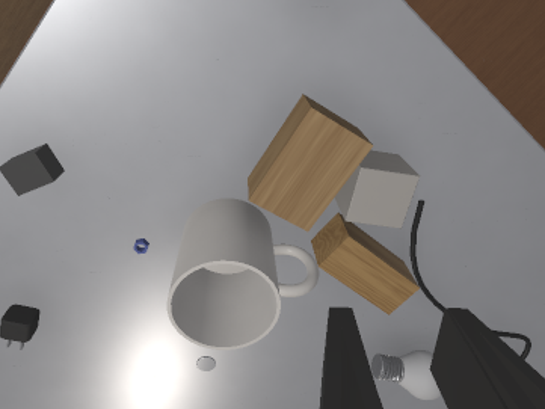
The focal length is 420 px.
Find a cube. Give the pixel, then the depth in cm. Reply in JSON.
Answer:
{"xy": [378, 190], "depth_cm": 34.2}

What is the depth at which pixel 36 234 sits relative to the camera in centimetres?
39.3

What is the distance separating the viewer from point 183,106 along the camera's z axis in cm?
34.6

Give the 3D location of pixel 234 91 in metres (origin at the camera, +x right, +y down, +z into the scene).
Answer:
(-0.032, -0.095, 0.343)

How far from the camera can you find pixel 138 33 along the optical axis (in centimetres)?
31.6

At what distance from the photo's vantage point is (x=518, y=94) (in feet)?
4.177

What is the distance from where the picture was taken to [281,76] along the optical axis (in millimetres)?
341

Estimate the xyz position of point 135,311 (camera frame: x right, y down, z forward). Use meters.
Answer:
(-0.146, 0.112, 0.445)

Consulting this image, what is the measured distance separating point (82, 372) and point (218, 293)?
0.212 meters

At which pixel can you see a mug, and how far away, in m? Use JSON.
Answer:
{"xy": [230, 290], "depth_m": 0.403}

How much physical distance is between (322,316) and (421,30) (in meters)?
0.301

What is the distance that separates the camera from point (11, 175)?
0.339 meters

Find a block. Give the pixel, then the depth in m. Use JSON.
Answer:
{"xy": [307, 163], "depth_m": 0.330}

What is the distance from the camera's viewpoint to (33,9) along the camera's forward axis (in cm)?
99.5

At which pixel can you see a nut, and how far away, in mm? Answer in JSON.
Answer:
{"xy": [141, 249], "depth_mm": 405}

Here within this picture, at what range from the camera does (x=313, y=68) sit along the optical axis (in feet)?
1.114
